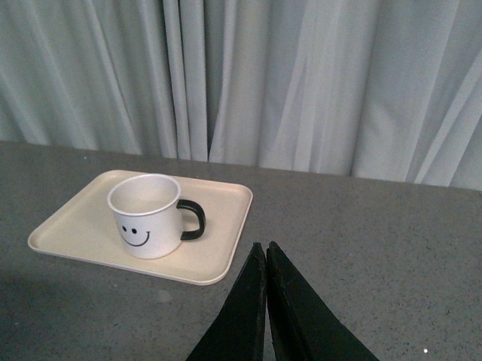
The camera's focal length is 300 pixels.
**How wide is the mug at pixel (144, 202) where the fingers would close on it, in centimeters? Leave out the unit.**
9.8

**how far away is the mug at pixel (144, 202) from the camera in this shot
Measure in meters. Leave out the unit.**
0.443

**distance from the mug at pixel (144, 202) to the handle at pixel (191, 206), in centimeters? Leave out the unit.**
9.4

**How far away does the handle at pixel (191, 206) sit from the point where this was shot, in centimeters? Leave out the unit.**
39.1

